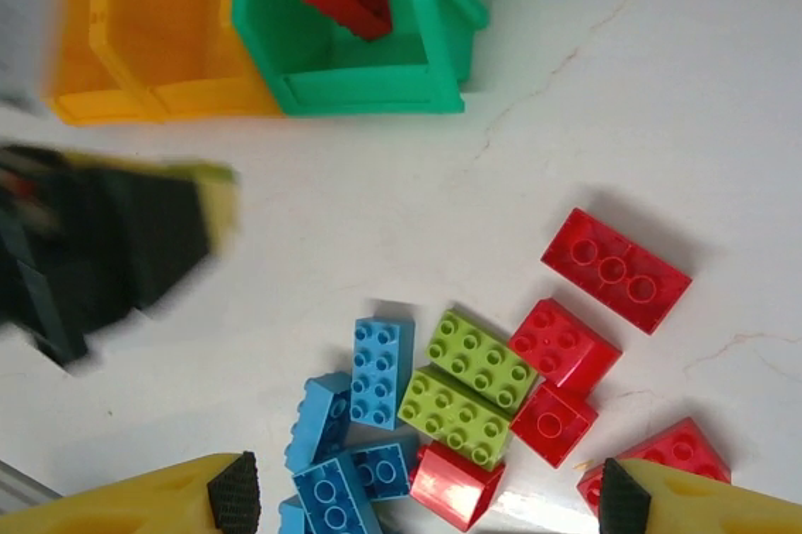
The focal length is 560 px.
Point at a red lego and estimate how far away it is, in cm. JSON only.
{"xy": [617, 271], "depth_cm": 26.7}
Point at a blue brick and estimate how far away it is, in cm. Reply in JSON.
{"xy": [382, 360], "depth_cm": 33.1}
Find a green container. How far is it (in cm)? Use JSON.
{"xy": [316, 84], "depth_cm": 31.9}
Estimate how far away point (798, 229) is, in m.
0.248
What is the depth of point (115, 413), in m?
0.489
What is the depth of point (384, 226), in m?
0.351
